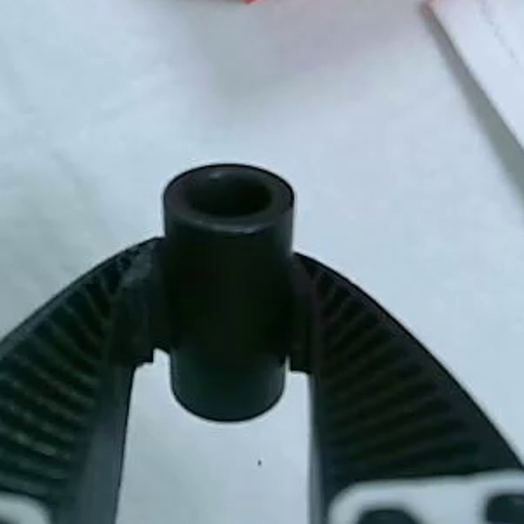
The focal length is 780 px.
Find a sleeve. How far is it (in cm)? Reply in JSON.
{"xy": [227, 340], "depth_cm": 12.4}
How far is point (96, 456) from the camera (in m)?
0.090
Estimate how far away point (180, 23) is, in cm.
19.5
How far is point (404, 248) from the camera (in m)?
0.190
